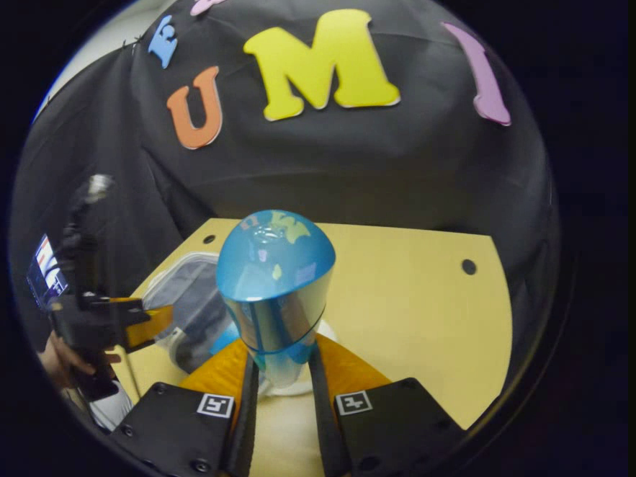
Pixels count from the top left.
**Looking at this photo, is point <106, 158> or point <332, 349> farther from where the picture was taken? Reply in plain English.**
My answer is point <106, 158>.

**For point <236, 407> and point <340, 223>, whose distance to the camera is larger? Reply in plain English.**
It would be point <340, 223>.

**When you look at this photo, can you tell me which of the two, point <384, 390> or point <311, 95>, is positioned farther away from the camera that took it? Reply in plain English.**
Point <311, 95> is deeper.

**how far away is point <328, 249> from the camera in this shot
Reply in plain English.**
Roughly 78 mm.

